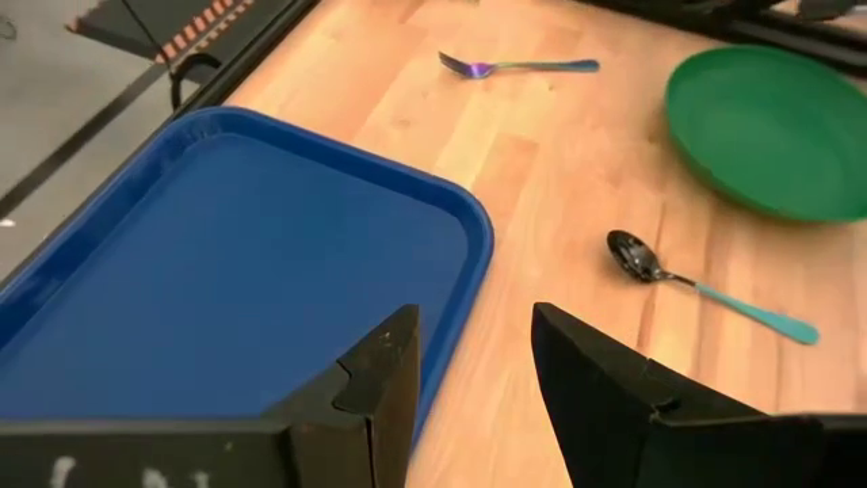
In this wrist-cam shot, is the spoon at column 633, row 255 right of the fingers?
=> yes
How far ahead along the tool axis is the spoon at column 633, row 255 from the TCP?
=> 279 mm
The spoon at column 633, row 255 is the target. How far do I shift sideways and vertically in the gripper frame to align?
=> 169 mm right, 88 mm down
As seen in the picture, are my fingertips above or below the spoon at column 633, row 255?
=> below
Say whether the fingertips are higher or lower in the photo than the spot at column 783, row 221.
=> lower
